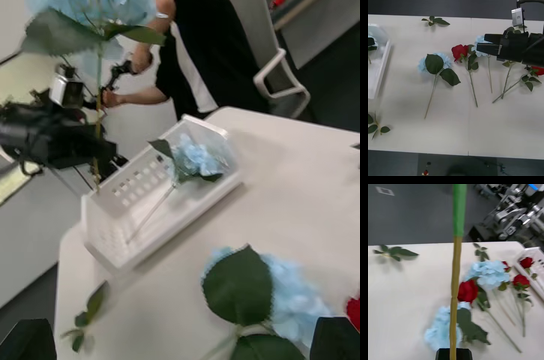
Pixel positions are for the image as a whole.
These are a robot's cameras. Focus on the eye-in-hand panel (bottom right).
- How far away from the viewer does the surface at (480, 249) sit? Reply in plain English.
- Approximately 79.3cm.
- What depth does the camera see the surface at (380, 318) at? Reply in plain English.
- The surface at (380, 318) sits about 32.8cm away.
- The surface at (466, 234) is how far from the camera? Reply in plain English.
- I'd say 258.0cm.
